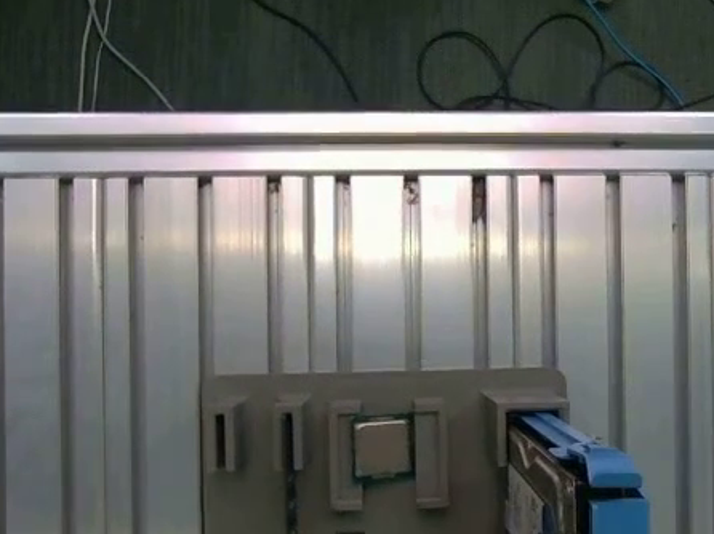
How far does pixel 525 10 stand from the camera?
1249 millimetres

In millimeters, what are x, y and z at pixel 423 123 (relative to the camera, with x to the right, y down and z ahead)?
(40, -84, 378)

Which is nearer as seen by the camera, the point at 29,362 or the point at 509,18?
the point at 29,362

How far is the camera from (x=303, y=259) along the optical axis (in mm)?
377

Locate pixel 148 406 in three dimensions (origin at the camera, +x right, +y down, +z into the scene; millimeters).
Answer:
(-120, 81, 373)

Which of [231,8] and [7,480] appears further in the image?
[231,8]

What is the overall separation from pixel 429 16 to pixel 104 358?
106.9cm

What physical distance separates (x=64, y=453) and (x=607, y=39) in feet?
4.004

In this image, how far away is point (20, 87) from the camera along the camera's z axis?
4.254 feet

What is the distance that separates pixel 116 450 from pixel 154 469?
0.025 m

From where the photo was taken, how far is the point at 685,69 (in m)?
1.227

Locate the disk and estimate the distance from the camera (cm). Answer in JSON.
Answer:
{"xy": [541, 501], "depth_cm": 24.7}

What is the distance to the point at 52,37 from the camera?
1300mm

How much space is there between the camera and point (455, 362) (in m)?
0.366

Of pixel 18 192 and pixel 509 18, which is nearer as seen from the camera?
pixel 18 192

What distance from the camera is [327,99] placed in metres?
1.254

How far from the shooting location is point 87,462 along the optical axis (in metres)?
0.372
